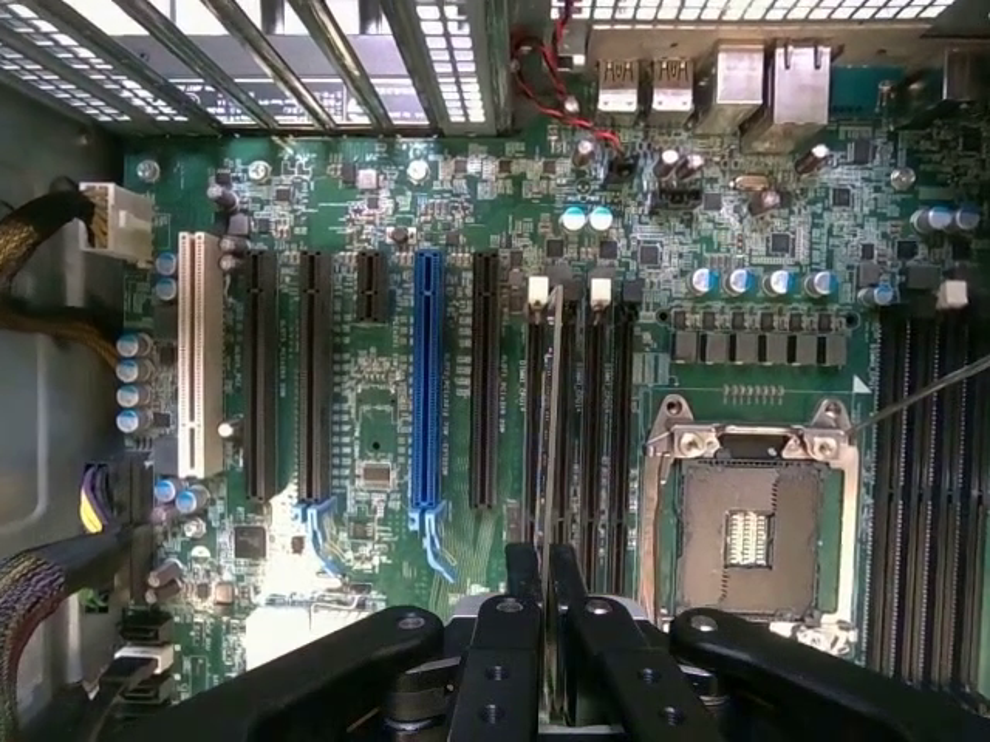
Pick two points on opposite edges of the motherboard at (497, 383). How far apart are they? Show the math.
True size ~ 26.9 cm
Edge pixels: (123, 404), (878, 363)
Size in pixels = sqrt((878 - 123)**2 + (404 - 363)**2) = 756 px
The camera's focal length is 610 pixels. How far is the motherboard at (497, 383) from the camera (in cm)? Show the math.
Depth = focal length * true size / size in pixels = 610 * 26.9 / 756 = 21.7 cm
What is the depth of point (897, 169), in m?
0.210
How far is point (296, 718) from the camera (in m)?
0.080
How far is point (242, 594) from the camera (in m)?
0.227
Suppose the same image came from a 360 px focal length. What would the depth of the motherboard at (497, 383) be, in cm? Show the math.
Depth = focal length * true size / size in pixels = 360 * 26.9 / 756 = 12.8 cm
